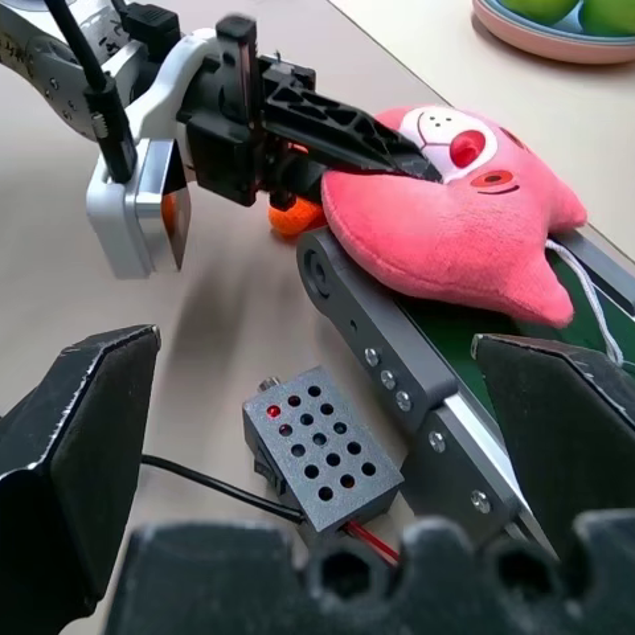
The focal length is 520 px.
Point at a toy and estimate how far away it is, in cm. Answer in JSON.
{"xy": [458, 204], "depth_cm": 19.0}
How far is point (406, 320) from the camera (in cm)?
19.9
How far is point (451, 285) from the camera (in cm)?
18.9
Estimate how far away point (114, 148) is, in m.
0.17
